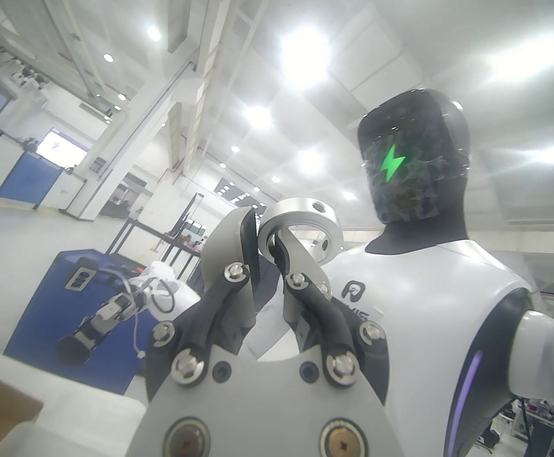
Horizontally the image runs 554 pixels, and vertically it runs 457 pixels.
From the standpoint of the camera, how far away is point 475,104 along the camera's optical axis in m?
2.624

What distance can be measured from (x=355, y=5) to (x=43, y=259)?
17.295 ft

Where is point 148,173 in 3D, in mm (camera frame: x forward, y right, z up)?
(6778, -3984, 1829)

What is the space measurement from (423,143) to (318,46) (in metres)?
3.800

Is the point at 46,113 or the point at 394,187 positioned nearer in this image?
the point at 394,187

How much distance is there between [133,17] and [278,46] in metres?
3.119

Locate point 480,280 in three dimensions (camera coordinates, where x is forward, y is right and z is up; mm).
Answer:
(226, 249, -61)

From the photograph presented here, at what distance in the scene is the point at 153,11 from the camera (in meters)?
3.424

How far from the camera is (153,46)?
4.140 m

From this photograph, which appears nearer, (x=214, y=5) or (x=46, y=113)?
(x=214, y=5)

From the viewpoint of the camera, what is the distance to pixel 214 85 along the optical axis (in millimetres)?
4594

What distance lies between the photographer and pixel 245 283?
3.53 inches

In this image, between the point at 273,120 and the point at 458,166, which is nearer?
the point at 458,166

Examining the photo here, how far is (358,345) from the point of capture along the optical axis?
0.070 metres

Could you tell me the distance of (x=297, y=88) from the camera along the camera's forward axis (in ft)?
12.273

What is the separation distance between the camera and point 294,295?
0.088m

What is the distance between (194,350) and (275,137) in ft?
18.387
